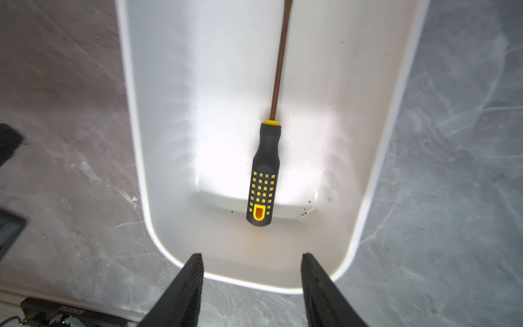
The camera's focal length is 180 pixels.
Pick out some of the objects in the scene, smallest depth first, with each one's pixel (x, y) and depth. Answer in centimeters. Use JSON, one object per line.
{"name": "black yellow screwdriver", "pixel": [263, 183], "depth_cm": 16.5}
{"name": "white plastic bin", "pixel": [200, 74], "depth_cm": 17.1}

